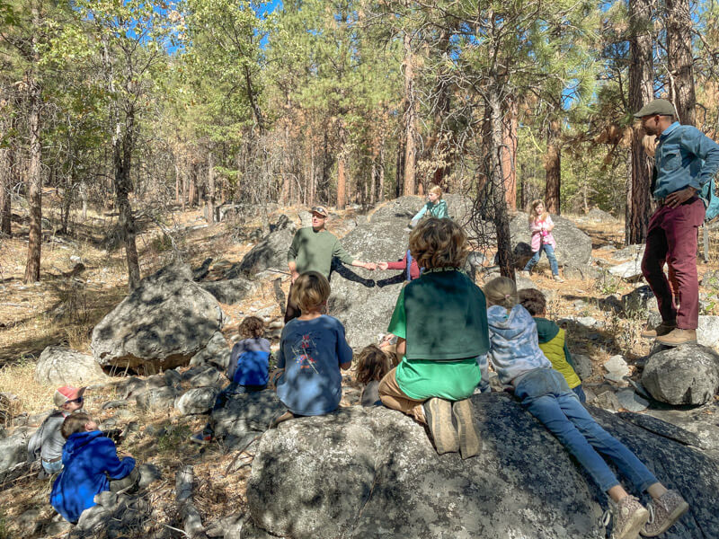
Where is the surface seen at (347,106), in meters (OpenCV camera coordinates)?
(-0.58, -7.85, 21.00)

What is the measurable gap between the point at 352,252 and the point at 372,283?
0.89 m

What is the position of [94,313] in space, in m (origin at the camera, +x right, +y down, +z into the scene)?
(-6.11, 1.01, 10.07)

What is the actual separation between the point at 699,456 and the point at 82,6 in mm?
9342

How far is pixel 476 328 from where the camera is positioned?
245 centimetres

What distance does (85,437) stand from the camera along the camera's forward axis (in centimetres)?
379

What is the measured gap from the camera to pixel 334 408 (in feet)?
9.34

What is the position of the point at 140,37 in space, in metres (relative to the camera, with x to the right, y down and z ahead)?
(-3.68, -3.91, 7.34)

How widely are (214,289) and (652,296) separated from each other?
8288 mm

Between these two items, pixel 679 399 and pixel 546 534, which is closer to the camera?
pixel 546 534

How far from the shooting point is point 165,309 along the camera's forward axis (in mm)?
7438

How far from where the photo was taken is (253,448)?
169 inches

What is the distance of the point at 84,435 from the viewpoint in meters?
3.79

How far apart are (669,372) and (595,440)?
8.00 ft

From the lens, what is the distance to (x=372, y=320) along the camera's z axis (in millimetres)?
6926

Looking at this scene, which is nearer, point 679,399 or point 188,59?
point 679,399

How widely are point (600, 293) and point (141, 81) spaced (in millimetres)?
8938

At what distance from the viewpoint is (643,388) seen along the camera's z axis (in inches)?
183

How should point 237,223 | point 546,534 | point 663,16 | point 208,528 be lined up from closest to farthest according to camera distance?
1. point 546,534
2. point 208,528
3. point 663,16
4. point 237,223

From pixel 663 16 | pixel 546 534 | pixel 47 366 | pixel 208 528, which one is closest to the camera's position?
pixel 546 534

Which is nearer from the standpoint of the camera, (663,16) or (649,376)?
(649,376)

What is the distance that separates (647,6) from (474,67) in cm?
321

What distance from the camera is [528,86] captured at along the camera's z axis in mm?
5688
